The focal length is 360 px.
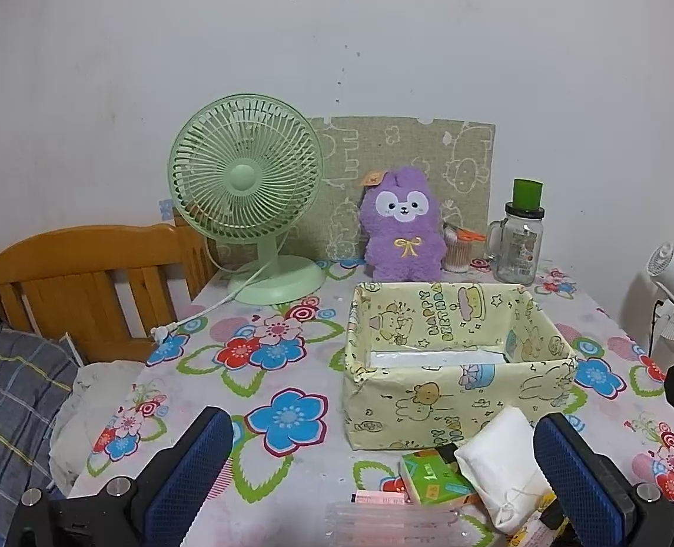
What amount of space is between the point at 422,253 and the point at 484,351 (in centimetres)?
22.7

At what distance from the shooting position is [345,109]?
2.065ft

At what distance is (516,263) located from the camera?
0.582 metres

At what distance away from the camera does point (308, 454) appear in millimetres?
302

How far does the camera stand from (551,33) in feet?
1.709

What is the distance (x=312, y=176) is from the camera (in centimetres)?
49.8

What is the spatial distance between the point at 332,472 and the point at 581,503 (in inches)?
10.25

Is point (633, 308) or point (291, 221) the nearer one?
point (291, 221)

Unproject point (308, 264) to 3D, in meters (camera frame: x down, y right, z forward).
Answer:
(-0.017, -0.053, 0.666)

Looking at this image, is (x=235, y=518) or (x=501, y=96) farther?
(x=501, y=96)

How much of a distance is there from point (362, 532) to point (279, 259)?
1.808 feet

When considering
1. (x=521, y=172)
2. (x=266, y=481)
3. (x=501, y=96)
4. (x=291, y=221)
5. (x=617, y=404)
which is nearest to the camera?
(x=266, y=481)

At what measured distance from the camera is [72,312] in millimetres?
785

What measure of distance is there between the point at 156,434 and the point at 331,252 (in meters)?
0.503

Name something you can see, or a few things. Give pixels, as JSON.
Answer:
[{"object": "yellow box", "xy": [457, 366]}]

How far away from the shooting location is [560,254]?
2.327 feet

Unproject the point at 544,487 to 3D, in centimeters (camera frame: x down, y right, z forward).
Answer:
(16.2, 15.4, 20.6)

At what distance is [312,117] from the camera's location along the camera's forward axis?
63.9 cm
